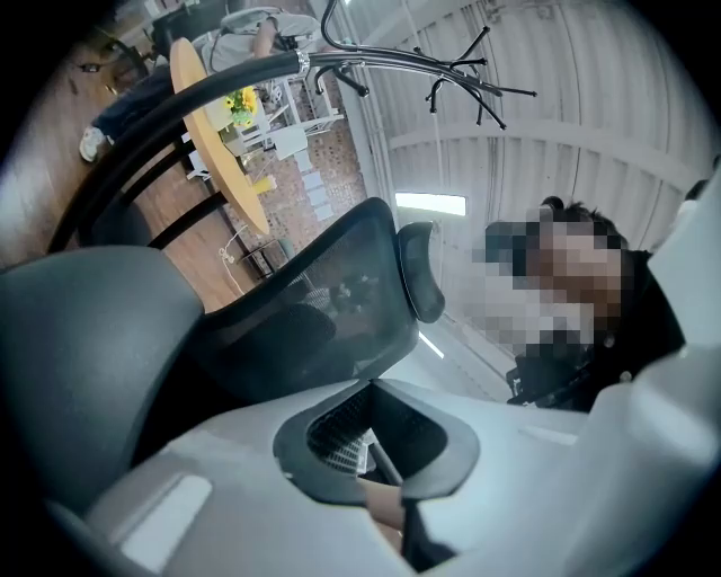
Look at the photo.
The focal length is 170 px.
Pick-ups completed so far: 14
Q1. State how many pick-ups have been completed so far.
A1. 14 pick-ups

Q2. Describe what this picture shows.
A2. A tilted fisheye view of a room with a mesh office chair, a coat rack, a round wooden table, and a person whose face is pixelated.

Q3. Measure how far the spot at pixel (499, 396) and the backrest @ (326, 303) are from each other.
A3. 3.79 m

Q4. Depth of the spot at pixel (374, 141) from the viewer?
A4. 2.15 m

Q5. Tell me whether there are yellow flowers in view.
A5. Yes, there are.

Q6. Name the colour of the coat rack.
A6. Black

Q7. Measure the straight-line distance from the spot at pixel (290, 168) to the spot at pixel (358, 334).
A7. 2.74 m

